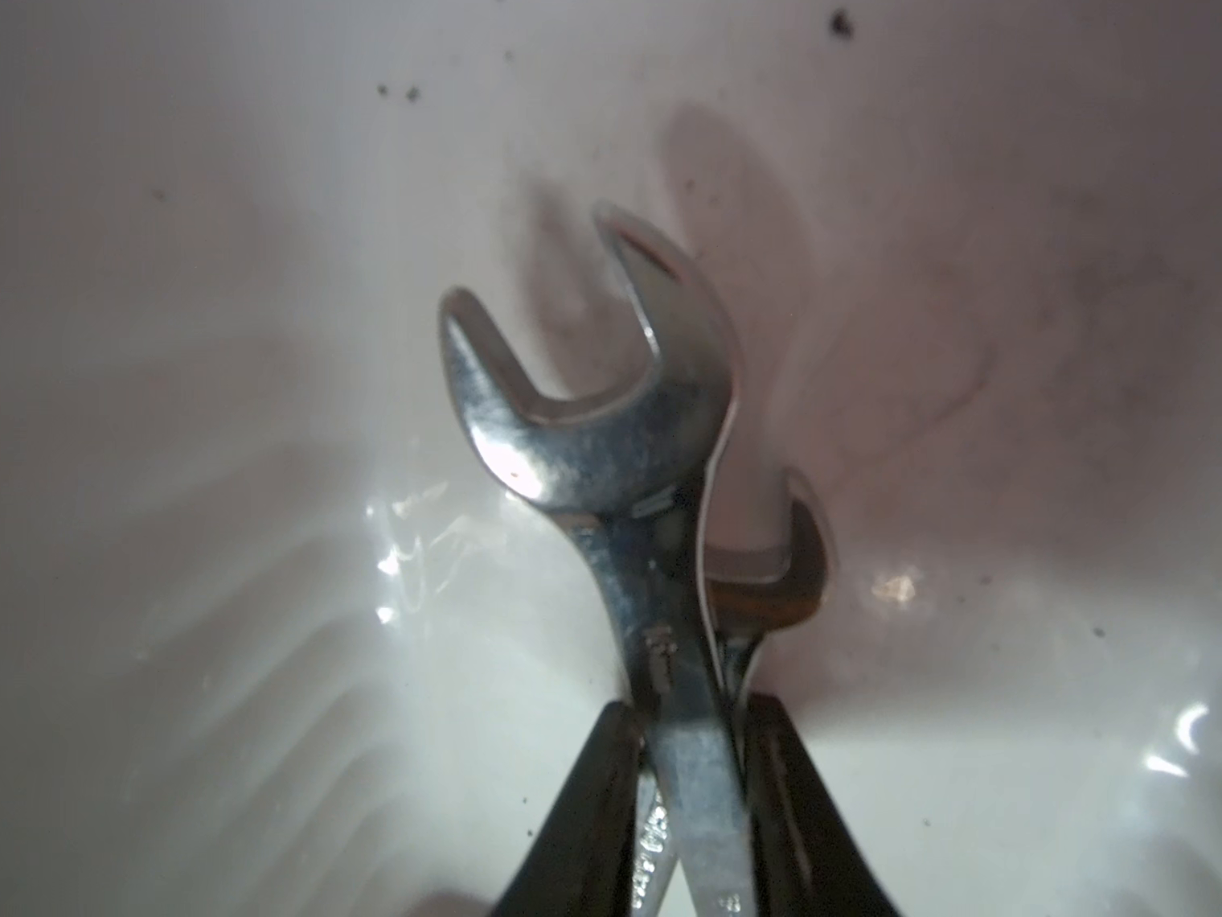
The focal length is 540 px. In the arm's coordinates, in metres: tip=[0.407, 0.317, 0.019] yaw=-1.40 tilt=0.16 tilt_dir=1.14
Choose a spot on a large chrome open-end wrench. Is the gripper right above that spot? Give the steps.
Large chrome open-end wrench: at (607, 459)
Where the gripper would land: (689, 736)
Gap right in the picture ≈ -0.009 m
Gap up in the picture ≈ 0.054 m
Picture right, in the arm's axes = (cos(yaw), sin(yaw)) = (cos(-1.40), sin(-1.40)) = (0.170, -0.985)
Picture up, in the arm's axes = (-sin(yaw), cos(yaw)) = (0.985, 0.170)
Move = gap right × picture right + gap up × picture up = -0.009 × (0.170, -0.985) + 0.054 × (0.985, 0.170) = (0.052, 0.018) m
Goal = tip + move = (0.407, 0.317) + (0.052, 0.018) = (0.459, 0.335) m
Length of the move = √(0.052² + 0.018²) = 0.055 m
Lined up (within 0.02 m)? 0.055 ≥ 0.02, so no
